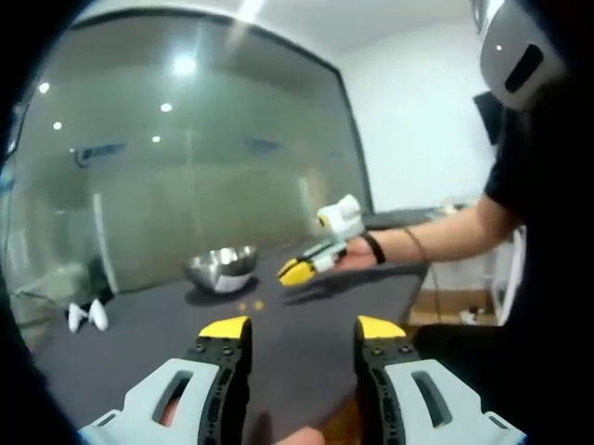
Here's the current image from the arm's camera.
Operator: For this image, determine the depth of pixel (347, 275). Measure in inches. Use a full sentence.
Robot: Pixel (347, 275) is at a depth of 17.4 inches.
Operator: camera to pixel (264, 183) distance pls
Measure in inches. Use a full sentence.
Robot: The distance from the camera to pixel (264, 183) is 37.8 inches.
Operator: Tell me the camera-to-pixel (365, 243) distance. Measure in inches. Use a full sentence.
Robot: The distance from the camera to pixel (365, 243) is 14.6 inches.
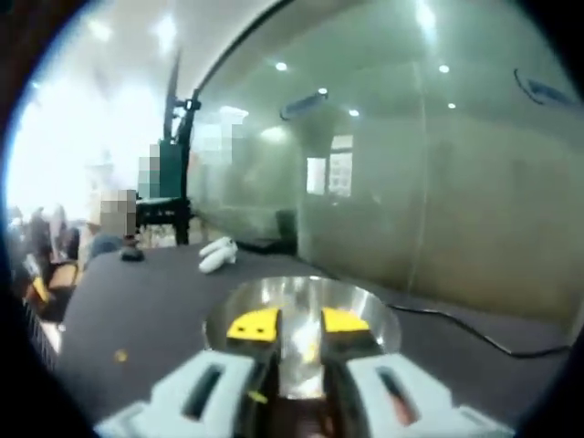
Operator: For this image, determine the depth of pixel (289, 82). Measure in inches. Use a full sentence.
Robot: Pixel (289, 82) is at a depth of 24.5 inches.
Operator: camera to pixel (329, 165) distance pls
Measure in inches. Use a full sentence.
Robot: The distance from the camera to pixel (329, 165) is 21.6 inches.
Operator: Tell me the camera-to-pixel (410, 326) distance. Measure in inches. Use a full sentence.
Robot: The distance from the camera to pixel (410, 326) is 10.3 inches.
